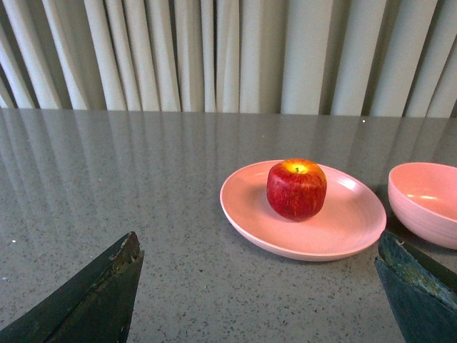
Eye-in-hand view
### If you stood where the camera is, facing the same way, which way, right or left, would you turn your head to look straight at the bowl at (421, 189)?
right

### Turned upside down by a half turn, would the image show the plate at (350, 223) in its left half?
yes

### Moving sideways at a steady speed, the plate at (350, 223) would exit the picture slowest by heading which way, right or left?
left

